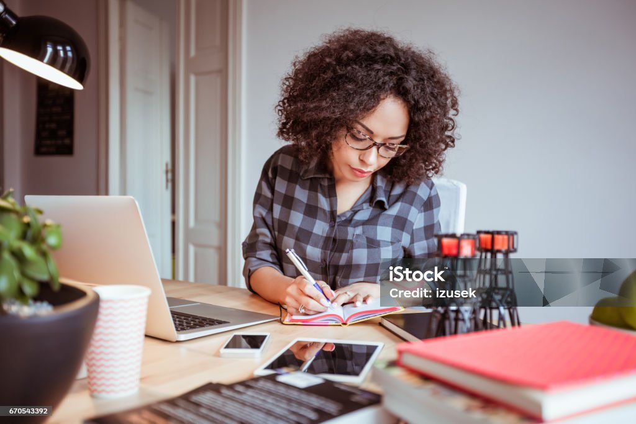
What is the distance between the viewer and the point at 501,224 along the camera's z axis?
2408 mm

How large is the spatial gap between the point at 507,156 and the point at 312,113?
1.34 m

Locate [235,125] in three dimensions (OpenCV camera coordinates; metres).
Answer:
(-0.53, -0.55, 3.10)

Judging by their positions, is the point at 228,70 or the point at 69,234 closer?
the point at 69,234

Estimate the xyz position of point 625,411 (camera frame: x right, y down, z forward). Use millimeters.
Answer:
(261, 170, 414)

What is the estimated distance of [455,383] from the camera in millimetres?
440

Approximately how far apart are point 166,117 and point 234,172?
1.31 metres

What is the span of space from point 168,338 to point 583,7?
7.50 ft

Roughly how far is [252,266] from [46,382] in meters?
0.96

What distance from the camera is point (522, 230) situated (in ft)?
7.75

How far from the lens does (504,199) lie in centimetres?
240

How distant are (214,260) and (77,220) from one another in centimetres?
255

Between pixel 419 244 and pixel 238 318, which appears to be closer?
pixel 238 318

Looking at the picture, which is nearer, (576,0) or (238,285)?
(576,0)

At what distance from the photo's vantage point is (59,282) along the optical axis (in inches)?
20.5

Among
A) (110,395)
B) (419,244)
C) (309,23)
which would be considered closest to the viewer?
(110,395)

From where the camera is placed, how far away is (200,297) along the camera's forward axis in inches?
50.1

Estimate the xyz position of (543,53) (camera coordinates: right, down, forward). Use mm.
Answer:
(1057, -742, 2283)

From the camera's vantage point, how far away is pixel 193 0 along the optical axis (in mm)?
3268

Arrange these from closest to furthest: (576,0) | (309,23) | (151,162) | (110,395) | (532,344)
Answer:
1. (532,344)
2. (110,395)
3. (576,0)
4. (309,23)
5. (151,162)

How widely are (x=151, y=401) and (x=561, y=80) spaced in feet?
7.52

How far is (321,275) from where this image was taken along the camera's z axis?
57.7 inches

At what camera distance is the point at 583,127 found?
2223mm
